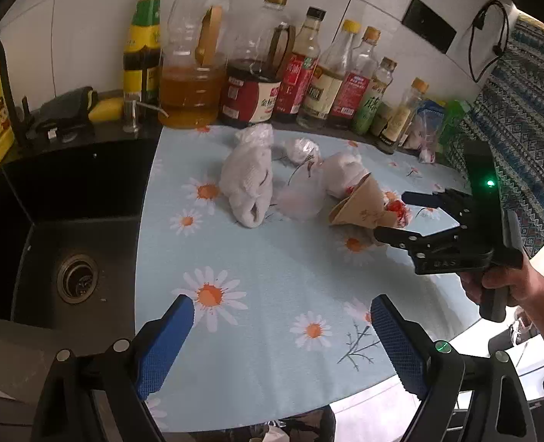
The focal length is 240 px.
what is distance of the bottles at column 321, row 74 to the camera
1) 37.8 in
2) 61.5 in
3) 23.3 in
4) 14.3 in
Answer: 4
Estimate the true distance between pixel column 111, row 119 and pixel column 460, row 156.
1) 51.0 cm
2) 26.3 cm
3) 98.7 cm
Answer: 3
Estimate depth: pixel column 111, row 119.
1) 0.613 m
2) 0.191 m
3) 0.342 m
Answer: 3
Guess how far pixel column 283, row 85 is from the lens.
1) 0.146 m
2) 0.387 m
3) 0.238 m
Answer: 2
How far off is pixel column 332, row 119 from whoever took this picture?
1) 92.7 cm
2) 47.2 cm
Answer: 2
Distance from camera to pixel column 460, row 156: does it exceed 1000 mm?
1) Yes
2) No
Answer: 2
